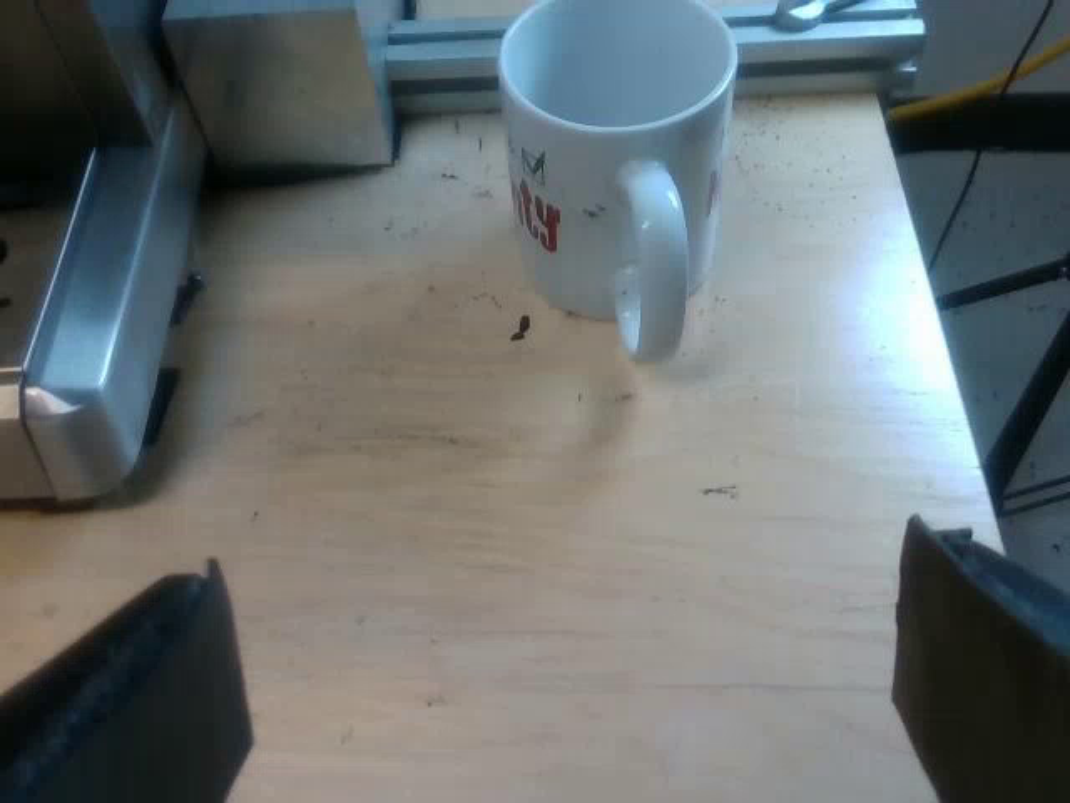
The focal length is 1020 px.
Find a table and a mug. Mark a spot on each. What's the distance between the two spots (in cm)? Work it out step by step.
Table: pixel (502, 502), depth ≈ 36.7 cm
Mug: pixel (575, 216), depth ≈ 36.7 cm
Difference in the image plane ≈ 10.6 cm
Depth difference = 36.7 − 36.7 = 0.0 cm
Straight-line distance = √(difference in the image plane² + depth difference²) = √(10.6² + 0.0²) = 10.6 cm
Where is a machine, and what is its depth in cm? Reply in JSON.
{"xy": [84, 337], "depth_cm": 35.3}
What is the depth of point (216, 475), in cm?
38.0
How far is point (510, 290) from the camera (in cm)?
42.7
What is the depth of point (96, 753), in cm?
7.6
